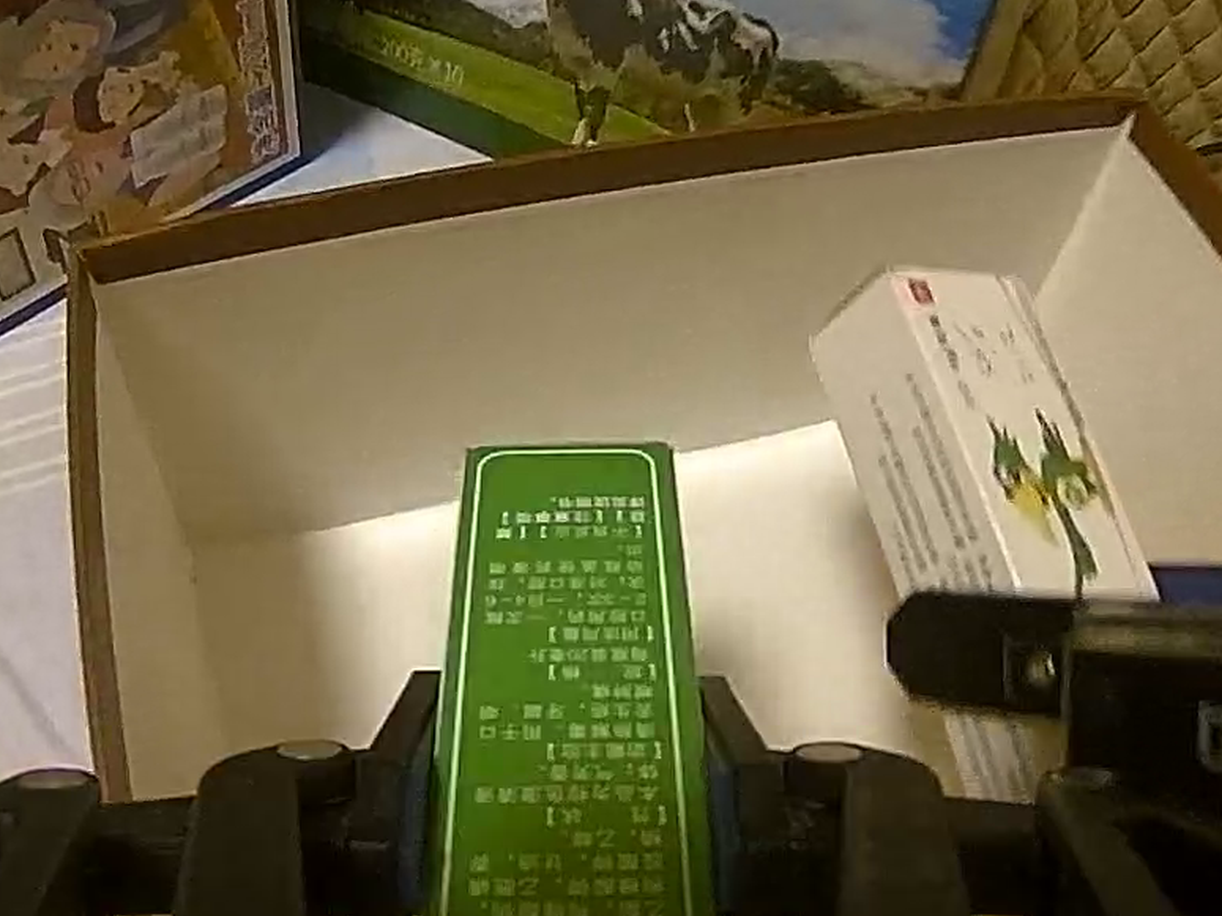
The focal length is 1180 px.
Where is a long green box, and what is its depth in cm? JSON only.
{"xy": [573, 904], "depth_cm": 11.0}
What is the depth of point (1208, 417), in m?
0.259
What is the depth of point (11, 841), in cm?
8.2
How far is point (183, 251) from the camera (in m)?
0.209
